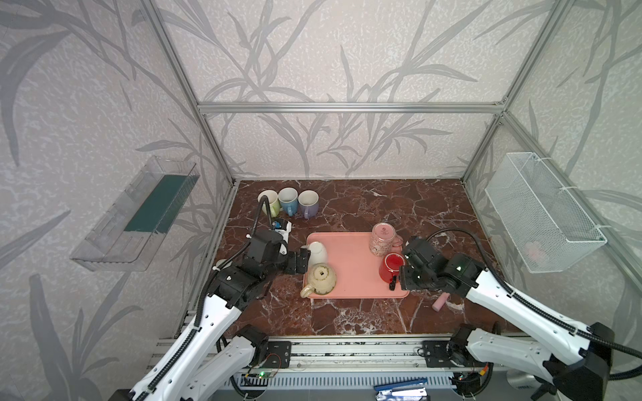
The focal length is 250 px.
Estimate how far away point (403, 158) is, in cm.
120.4
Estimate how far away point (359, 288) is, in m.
0.886
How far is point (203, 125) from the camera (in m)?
1.001
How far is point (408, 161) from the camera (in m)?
1.216
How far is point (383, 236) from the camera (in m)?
0.893
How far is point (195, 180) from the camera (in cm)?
78.6
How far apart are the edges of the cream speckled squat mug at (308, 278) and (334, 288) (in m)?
0.094
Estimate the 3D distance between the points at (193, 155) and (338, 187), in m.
0.635
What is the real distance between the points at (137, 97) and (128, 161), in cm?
19.2
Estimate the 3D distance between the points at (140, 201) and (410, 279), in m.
0.805
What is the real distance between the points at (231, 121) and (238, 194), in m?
0.342
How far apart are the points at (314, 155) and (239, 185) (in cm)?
40.7
